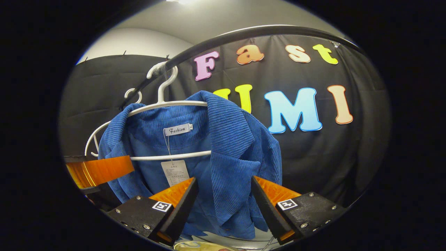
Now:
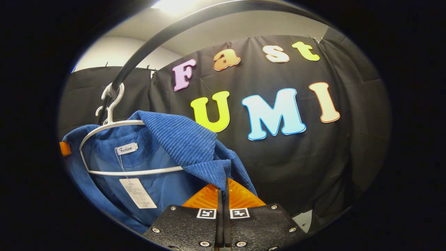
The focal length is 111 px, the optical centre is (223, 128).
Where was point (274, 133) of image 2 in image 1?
[292, 128]
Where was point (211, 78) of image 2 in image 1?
[234, 71]
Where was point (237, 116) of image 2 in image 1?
[259, 109]
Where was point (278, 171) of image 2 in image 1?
[292, 166]
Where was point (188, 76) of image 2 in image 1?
[210, 67]
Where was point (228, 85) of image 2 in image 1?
[251, 79]
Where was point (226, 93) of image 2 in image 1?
[249, 86]
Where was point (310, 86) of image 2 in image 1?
[328, 88]
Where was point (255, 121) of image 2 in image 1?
[276, 115]
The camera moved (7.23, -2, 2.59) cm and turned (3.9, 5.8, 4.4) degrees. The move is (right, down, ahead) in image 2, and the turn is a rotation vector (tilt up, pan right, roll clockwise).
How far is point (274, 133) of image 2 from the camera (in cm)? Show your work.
In image 1: (292, 128)
Lens distortion: too large to triangulate
Depth ~ 64.4 cm
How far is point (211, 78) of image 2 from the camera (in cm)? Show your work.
In image 1: (234, 71)
Lens distortion: too large to triangulate
Depth ~ 83.6 cm
